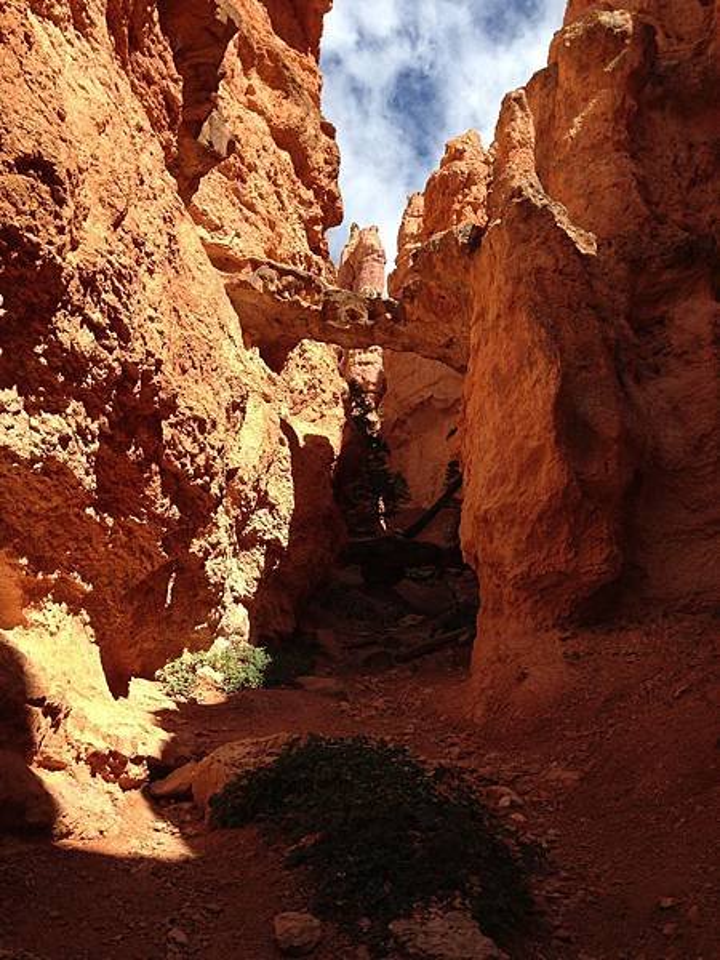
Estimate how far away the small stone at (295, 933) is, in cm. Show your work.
Opposite edges: (272, 933), (324, 933)
True size: about 25.7 cm
Size in the image = 324 - 272 = 52 px
Focal length: about 740 px
Depth = focal length * true size / size in the image = 740 * 25.7 / 52 = 365.7 cm
